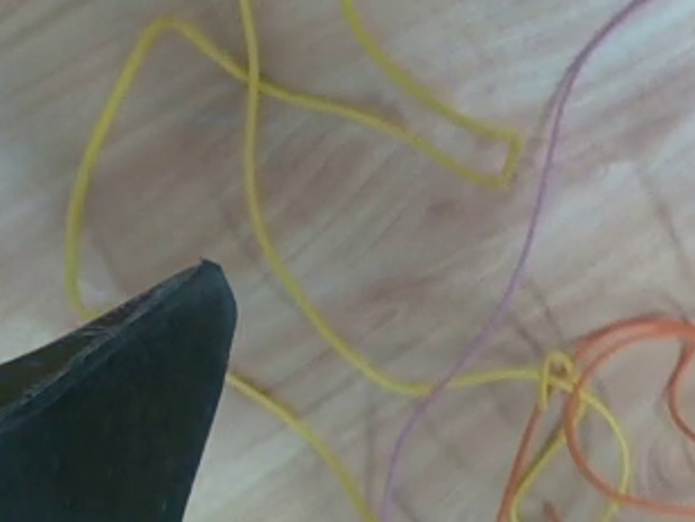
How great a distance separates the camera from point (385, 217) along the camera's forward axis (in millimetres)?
220

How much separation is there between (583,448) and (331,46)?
0.413 ft

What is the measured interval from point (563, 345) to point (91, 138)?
0.393ft

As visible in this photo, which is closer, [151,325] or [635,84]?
[151,325]

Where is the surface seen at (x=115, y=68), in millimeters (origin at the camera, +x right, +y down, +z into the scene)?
(-45, -38, 200)

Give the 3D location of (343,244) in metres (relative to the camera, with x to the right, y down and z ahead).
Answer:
(0.000, -0.004, 0.222)

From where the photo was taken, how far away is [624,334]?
0.792 ft

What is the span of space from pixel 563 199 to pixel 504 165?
0.057 ft

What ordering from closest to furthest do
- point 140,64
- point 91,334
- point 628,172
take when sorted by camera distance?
point 91,334, point 140,64, point 628,172

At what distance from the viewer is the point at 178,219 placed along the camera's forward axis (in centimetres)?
21.5

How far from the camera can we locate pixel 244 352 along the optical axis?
230 mm

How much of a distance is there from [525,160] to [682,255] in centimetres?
5.1

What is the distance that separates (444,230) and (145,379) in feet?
0.374

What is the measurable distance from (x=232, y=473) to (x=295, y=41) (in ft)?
0.344

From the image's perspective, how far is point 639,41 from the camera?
0.210 metres

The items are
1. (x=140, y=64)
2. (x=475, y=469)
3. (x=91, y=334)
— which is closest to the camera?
(x=91, y=334)

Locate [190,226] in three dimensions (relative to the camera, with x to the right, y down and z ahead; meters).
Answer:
(-0.032, -0.008, 0.215)

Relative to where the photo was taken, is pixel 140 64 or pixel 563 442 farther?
pixel 563 442

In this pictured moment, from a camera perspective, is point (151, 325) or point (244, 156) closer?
point (151, 325)

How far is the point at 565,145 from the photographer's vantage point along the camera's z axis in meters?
0.218

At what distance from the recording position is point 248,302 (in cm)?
22.5

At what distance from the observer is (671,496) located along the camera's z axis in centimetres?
26.6

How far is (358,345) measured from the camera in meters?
0.233
